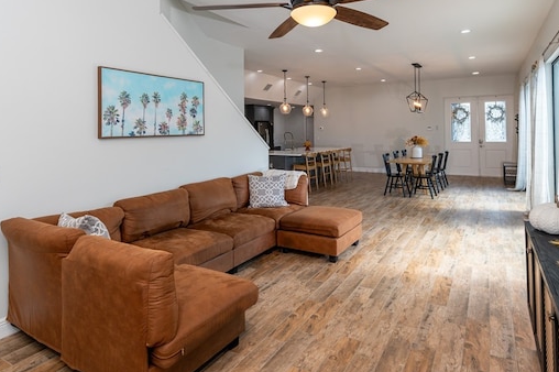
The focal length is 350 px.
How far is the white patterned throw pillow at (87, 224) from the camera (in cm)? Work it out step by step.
Opposite edges: (57, 221), (108, 231)
Real span ≈ 36.1 cm
Span in pixels = sqrt((108 - 57)^2 + (231 - 221)^2) = 52 px
Distance = focal length * real span / span in pixels = 350 * 36.1 / 52 = 243.0 cm
